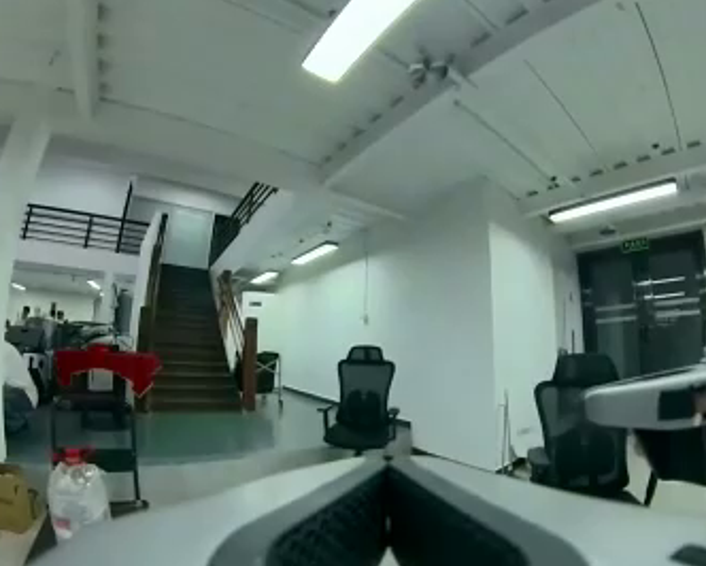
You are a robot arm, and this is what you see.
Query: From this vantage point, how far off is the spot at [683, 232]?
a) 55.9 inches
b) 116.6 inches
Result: b
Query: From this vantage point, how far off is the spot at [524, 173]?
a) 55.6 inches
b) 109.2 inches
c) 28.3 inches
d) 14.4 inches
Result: b
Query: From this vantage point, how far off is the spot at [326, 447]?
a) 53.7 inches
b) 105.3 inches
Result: b
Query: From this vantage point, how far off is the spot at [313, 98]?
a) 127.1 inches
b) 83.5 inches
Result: b
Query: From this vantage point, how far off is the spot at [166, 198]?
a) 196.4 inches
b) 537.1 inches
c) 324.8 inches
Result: c
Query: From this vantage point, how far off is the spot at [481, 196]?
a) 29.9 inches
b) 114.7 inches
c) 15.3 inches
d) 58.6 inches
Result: b
